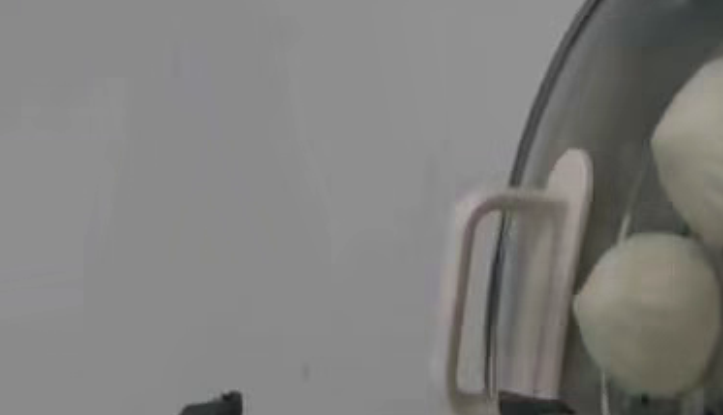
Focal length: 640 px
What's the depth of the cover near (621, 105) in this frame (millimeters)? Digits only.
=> 334
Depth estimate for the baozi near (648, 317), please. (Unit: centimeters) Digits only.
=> 29.0
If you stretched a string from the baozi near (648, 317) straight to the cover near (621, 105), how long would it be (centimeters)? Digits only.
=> 11.0
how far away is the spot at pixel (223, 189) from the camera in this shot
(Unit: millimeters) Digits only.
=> 520
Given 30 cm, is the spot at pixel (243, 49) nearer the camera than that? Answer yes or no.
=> No
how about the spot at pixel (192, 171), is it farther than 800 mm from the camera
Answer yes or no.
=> No
